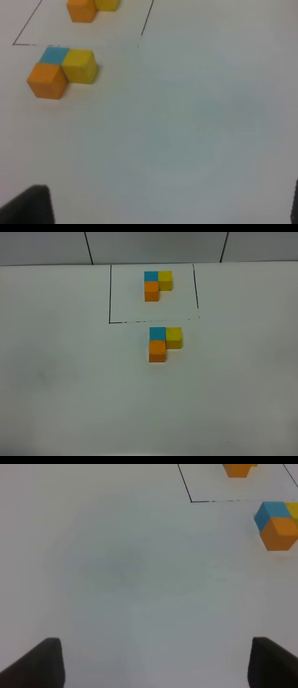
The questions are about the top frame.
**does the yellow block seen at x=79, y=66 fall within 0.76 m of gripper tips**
yes

